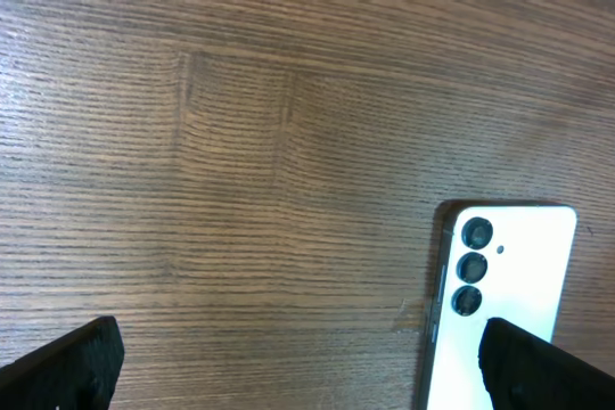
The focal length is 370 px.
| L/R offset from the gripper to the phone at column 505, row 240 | right by 9.1 cm |
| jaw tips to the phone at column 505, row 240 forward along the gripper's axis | 7.3 cm |
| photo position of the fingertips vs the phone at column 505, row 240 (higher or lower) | lower |
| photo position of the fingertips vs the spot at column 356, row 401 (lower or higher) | higher |
